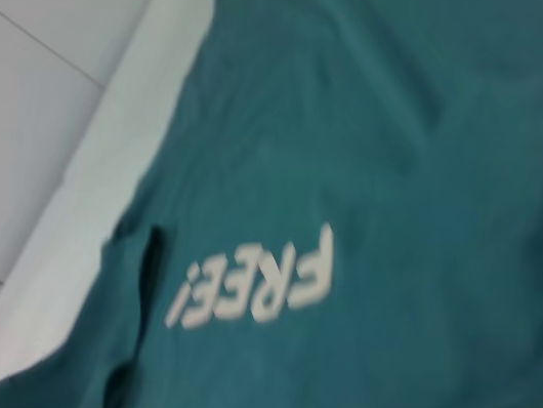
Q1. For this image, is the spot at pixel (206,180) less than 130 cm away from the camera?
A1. yep

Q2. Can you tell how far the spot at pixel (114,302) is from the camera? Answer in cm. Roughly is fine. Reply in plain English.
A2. The distance between the lens and the spot at pixel (114,302) is 56 cm.

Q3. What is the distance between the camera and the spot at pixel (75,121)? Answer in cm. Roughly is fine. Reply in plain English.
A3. Seen from the camera, the spot at pixel (75,121) lies at a depth of 109 cm.

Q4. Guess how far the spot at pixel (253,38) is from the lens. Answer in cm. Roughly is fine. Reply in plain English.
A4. The distance between the lens and the spot at pixel (253,38) is 65 cm.

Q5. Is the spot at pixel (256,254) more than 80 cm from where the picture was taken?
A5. nope

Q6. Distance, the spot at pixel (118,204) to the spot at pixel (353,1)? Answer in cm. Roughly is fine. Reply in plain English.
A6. distance from the spot at pixel (118,204) to the spot at pixel (353,1) is roughly 37 cm

